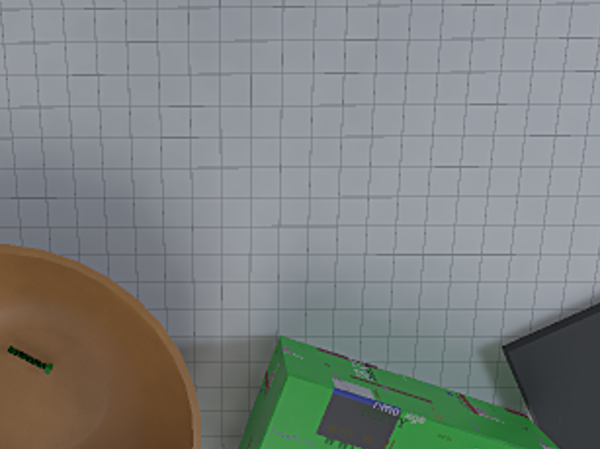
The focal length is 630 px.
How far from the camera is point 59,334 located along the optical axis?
241 mm

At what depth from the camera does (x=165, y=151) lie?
0.24m

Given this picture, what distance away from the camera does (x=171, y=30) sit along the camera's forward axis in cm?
23.1

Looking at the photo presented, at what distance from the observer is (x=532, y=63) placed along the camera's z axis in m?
0.25

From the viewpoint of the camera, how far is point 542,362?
26.0 cm

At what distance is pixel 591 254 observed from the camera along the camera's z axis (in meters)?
0.26

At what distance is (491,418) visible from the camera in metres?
0.25

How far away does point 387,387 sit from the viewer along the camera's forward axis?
0.24m

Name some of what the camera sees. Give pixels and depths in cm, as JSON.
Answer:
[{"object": "bolt", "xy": [32, 360], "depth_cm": 23.8}, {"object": "bowl", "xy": [4, 426], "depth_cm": 24.5}]
